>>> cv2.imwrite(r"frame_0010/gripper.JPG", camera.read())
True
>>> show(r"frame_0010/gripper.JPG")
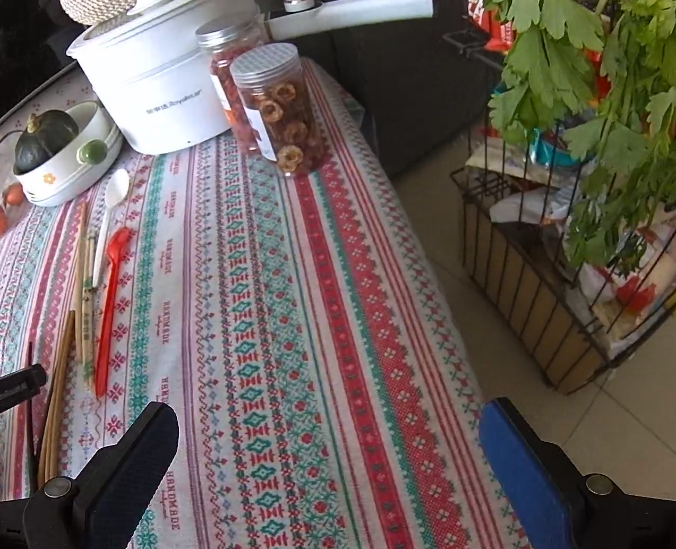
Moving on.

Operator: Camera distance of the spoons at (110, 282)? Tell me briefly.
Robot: Somewhere near 33.3 cm.
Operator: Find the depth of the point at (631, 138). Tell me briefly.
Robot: Depth: 13.6 cm.
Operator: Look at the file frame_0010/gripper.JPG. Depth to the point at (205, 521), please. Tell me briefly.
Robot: Roughly 19.9 cm from the viewpoint.
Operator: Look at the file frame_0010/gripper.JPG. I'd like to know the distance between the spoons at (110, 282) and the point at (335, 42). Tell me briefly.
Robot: Roughly 49.5 cm.
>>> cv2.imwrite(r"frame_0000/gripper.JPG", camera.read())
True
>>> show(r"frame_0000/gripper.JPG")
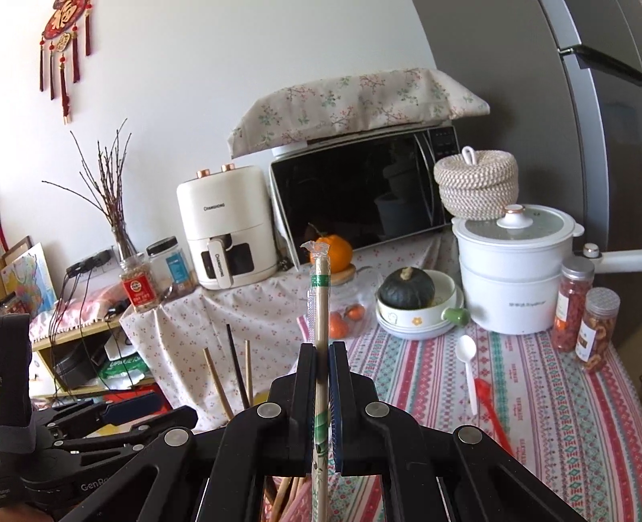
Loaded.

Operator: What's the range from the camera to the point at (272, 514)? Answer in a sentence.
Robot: The depth is 21.9 cm.
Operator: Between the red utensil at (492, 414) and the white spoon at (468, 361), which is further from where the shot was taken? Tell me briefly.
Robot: The white spoon, by depth.
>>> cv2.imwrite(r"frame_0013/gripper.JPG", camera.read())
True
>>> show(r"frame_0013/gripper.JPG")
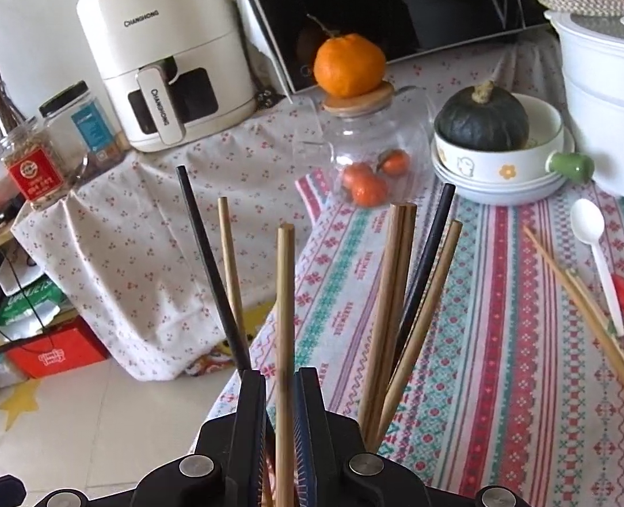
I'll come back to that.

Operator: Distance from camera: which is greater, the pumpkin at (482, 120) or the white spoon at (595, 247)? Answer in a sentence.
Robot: It's the pumpkin.
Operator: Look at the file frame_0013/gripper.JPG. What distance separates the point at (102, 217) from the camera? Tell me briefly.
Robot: About 65.4 cm from the camera.
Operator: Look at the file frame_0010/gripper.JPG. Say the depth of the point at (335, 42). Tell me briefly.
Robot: 55.9 cm, roughly.
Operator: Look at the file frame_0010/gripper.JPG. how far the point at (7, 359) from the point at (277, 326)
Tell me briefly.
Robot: Around 31.7 cm.
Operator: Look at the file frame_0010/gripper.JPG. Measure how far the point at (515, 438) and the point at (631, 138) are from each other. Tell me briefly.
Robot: approx 14.7 cm
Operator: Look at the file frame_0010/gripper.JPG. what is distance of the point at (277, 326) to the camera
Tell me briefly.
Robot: Around 27.7 cm.
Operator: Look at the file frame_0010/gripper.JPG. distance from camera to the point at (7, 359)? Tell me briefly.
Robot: Estimated at 30.3 cm.
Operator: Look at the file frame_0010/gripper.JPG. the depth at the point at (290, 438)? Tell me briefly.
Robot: Around 22.7 cm.
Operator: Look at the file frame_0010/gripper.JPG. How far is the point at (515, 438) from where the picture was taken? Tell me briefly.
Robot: About 8.9 cm from the camera.
